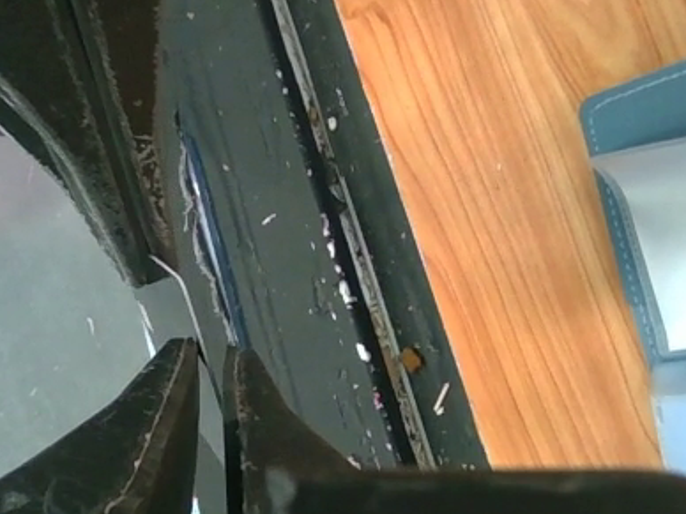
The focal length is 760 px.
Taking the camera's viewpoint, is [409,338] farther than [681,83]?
Yes

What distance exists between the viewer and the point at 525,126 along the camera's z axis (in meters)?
0.244

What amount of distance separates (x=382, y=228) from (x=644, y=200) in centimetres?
10.9

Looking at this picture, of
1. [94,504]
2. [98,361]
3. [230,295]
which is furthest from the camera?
[98,361]

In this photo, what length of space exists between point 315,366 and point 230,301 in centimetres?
5.3

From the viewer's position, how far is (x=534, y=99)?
0.243 metres

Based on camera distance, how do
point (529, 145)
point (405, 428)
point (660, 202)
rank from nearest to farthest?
point (660, 202)
point (529, 145)
point (405, 428)

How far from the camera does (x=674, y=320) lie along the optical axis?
0.206m

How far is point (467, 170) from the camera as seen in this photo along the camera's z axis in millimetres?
258

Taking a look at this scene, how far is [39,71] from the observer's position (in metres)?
0.117

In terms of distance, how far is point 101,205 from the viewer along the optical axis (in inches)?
5.56

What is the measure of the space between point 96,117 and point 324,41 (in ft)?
0.643

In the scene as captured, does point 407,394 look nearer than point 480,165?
No

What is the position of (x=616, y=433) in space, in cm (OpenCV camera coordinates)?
(7.6, 5.0, 22.6)

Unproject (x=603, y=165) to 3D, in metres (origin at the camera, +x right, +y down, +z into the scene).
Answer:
(0.065, -0.023, 0.202)

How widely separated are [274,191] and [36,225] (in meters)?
0.207

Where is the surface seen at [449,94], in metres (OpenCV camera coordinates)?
(0.035, -0.054, 0.262)

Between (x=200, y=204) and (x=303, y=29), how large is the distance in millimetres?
89

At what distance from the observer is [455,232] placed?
0.261m

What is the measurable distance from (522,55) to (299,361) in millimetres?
141

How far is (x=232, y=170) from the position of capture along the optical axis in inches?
13.08

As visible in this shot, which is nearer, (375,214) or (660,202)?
(660,202)

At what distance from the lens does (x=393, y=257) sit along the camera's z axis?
11.43 inches
